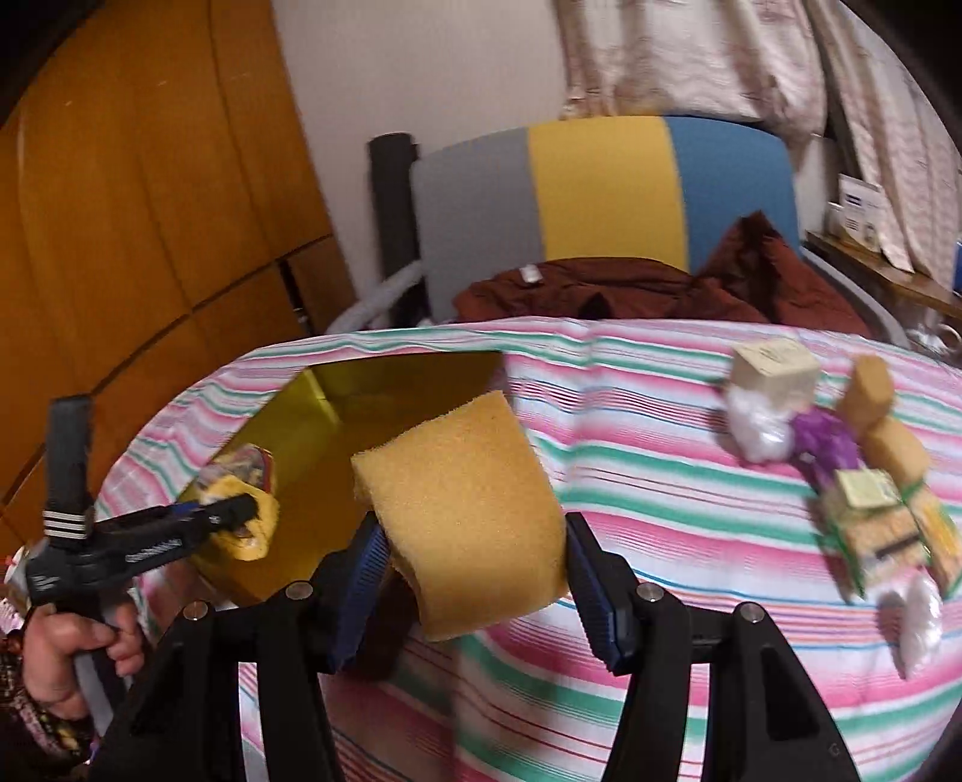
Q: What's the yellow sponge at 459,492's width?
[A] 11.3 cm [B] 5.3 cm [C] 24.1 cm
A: B
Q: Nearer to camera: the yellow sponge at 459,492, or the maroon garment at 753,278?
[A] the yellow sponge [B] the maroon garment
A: A
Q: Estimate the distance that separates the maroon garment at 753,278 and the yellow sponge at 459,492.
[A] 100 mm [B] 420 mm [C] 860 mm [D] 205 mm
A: C
